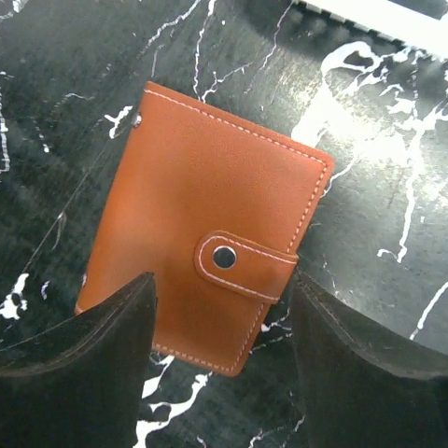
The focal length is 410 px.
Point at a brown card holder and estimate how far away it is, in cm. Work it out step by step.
Location: (218, 182)
Edges: (154, 347), (242, 120)
Span in pixels = √((242 − 154)² + (347 − 120)²) = 243 px
Physical span ≈ 10.3 cm
Distance = focal length × physical span / span in pixels = 410 × 10.3 / 243 = 17.4 cm
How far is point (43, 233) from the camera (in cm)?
18.9
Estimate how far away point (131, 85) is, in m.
0.171
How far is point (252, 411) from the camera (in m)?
0.194
